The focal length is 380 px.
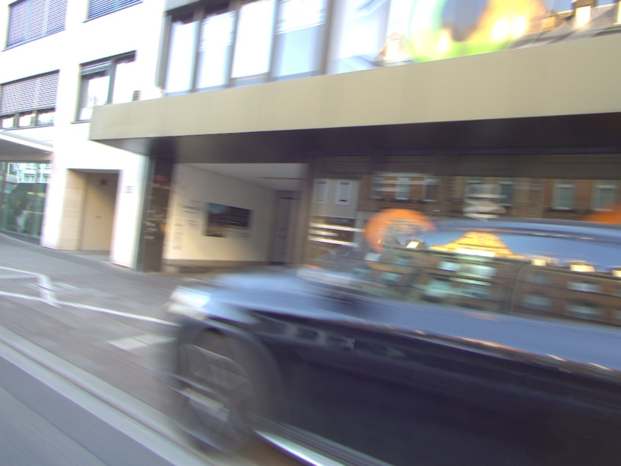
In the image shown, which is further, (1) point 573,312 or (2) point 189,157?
(2) point 189,157

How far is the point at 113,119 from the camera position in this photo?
8655 mm

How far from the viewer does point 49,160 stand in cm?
1360

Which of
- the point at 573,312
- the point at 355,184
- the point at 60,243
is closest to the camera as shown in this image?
the point at 573,312

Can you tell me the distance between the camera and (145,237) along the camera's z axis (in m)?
10.3

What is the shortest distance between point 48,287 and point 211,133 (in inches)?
167

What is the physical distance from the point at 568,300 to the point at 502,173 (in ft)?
16.7

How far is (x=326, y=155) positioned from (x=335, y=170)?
2.10 ft

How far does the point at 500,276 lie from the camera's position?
5.86 ft

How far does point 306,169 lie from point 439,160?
2594 mm

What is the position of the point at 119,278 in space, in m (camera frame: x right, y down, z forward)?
(-4.52, 1.05, 9.31)

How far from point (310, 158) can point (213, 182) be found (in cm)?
544

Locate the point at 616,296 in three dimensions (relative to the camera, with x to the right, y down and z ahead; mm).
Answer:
(1304, 260, 1561)

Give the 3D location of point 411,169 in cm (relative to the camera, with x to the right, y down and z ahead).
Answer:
(188, -112, 700)

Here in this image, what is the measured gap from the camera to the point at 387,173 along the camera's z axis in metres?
7.29

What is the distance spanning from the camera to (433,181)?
740 cm

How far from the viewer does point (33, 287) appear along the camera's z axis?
24.2 ft

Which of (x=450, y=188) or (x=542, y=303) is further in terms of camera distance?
(x=450, y=188)

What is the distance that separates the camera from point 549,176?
18.9 feet

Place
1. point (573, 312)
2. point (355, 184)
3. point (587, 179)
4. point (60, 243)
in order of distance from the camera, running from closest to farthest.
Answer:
1. point (573, 312)
2. point (587, 179)
3. point (355, 184)
4. point (60, 243)

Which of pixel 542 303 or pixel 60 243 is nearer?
pixel 542 303

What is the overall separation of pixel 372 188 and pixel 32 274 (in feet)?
25.2

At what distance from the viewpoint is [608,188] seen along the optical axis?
5.99m
